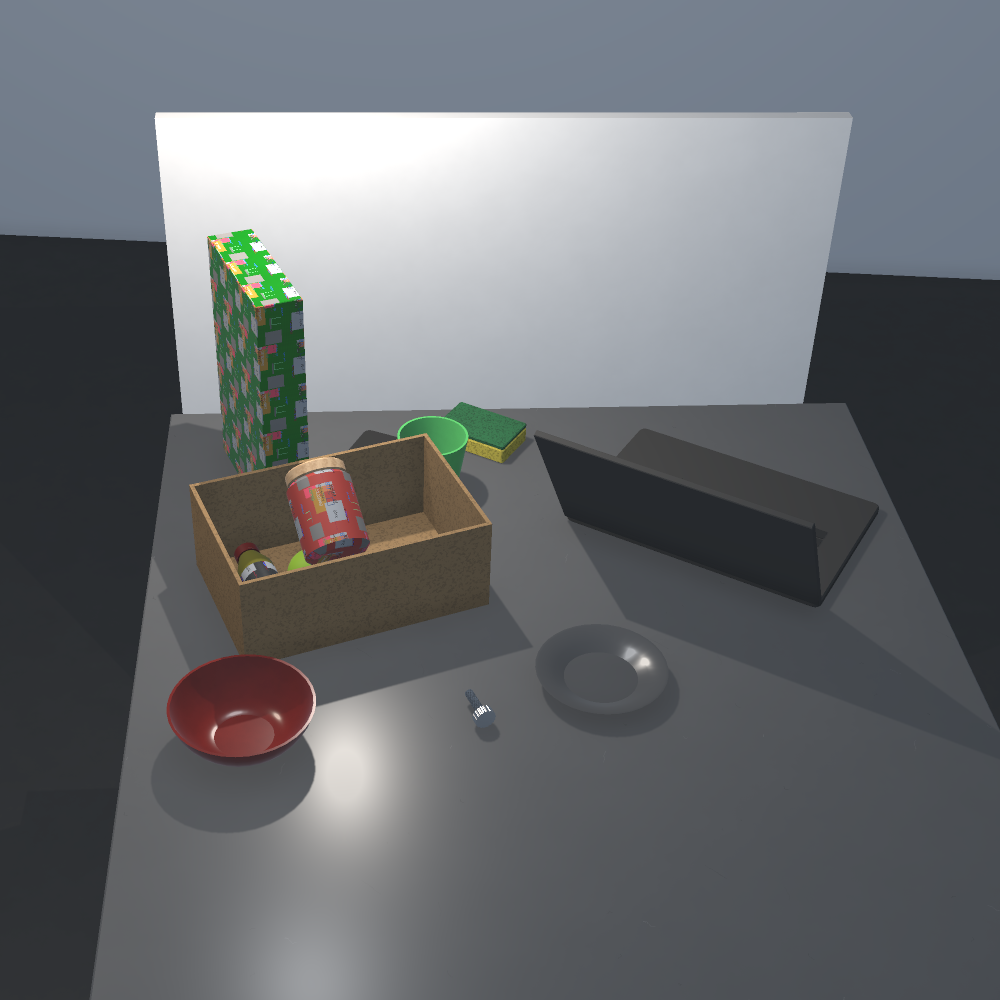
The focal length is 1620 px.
Query: Compared with the spot at pixel (967, 755), is the sponge seen at (489, 431) closer to the camera?
Result: no
Query: Give me the range from the camera to the box seen at (258, 354). (in cm)
Result: about 188 centimetres
Query: What depth would a depth sensor at the camera report for the laptop seen at (711, 514) in cm?
Result: about 185 centimetres
